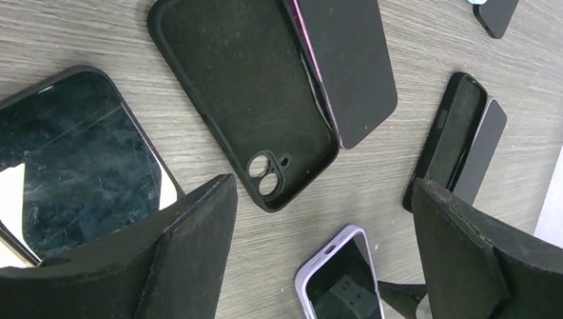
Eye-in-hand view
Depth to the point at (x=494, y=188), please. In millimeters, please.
547
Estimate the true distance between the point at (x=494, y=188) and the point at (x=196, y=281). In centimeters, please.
54.1
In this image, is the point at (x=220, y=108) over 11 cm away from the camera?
yes
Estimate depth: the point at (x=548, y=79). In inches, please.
22.0
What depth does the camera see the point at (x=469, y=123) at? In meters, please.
0.430
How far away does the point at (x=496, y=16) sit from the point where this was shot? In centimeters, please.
39.5
